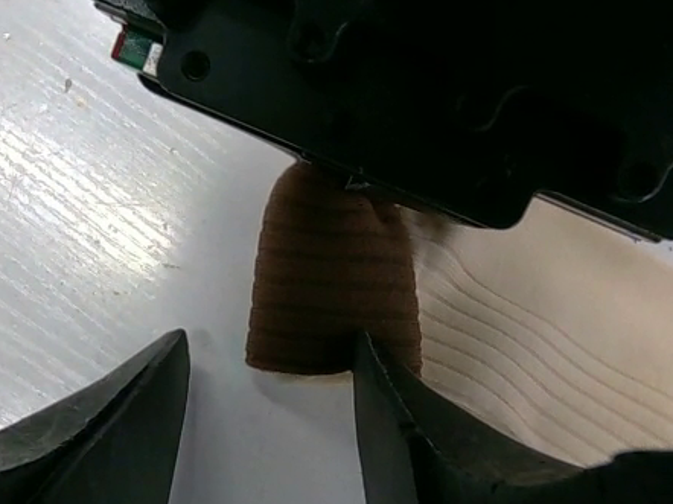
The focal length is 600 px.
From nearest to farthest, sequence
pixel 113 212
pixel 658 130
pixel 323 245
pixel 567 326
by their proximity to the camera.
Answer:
pixel 658 130, pixel 323 245, pixel 113 212, pixel 567 326

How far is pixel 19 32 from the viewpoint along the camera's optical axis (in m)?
0.170

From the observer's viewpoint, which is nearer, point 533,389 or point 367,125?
point 367,125

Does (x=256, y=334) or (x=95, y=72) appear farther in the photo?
(x=95, y=72)

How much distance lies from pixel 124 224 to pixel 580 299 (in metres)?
0.142

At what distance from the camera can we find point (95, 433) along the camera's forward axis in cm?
8.2

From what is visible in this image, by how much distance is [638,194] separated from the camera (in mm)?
72

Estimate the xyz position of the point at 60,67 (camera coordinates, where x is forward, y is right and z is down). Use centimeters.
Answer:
(17.1, -8.1, -5.4)

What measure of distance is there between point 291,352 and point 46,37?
118mm

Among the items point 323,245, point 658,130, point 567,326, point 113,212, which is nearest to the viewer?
point 658,130

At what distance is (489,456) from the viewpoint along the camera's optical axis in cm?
7.6

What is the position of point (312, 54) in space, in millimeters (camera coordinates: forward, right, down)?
(72, -3, -23)

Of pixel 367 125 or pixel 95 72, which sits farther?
pixel 95 72

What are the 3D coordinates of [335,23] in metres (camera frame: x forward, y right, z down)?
(0.070, 0.000, -0.026)

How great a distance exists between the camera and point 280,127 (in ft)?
0.252

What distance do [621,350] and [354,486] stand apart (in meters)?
0.096

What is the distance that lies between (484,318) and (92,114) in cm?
13.1

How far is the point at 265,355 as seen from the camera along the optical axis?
0.490ft

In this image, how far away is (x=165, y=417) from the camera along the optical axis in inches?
4.69

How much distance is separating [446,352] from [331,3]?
0.127 metres

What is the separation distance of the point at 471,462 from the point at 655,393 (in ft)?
0.486

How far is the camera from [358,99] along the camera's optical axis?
0.244 ft

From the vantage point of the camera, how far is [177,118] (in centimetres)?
17.6
